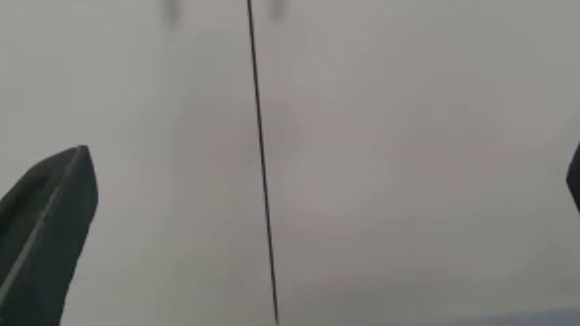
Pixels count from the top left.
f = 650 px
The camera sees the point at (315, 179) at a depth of 63.3 centimeters.
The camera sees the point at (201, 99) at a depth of 55.7 centimeters.
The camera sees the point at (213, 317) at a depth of 76.2 centimeters.
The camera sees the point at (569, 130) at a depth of 62.5 centimeters.
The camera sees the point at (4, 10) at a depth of 48.3 centimeters.
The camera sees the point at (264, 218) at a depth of 66.0 centimeters.
